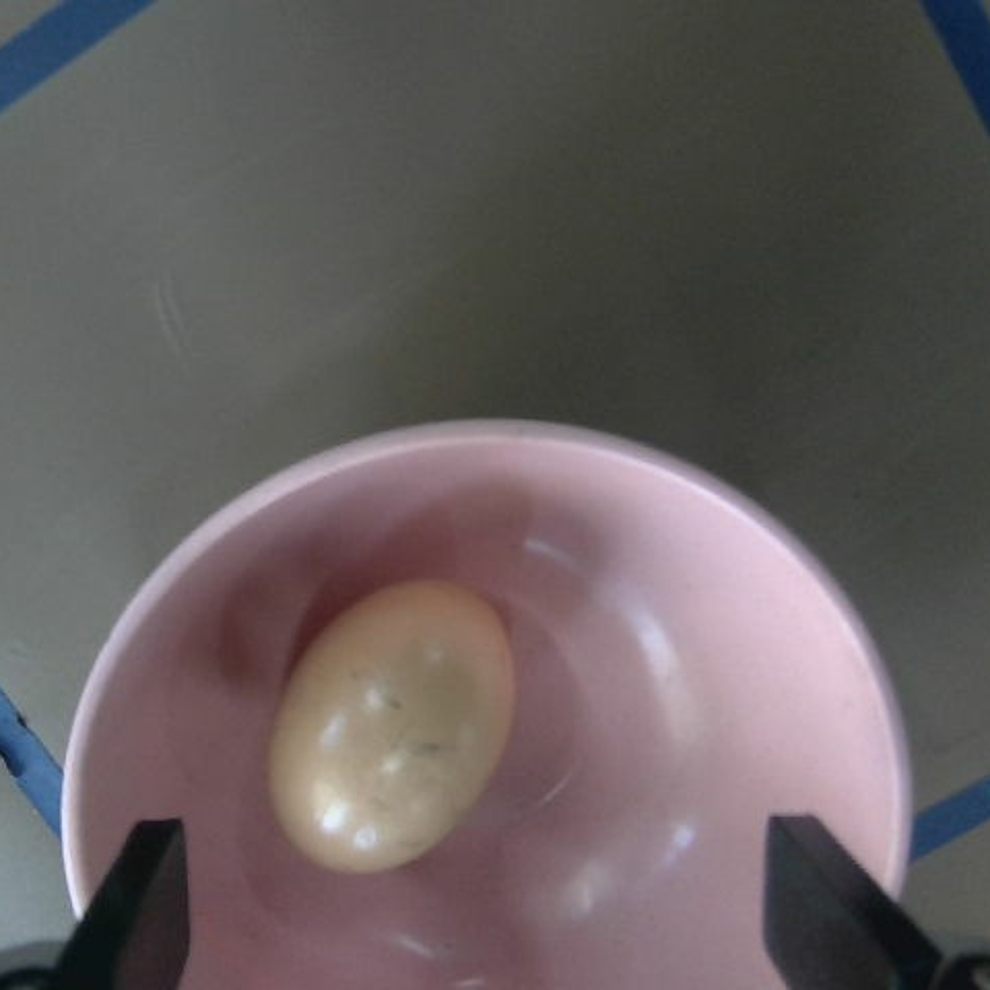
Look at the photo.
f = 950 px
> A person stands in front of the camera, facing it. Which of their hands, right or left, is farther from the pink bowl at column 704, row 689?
right
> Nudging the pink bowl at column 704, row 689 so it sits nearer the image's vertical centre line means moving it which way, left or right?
left
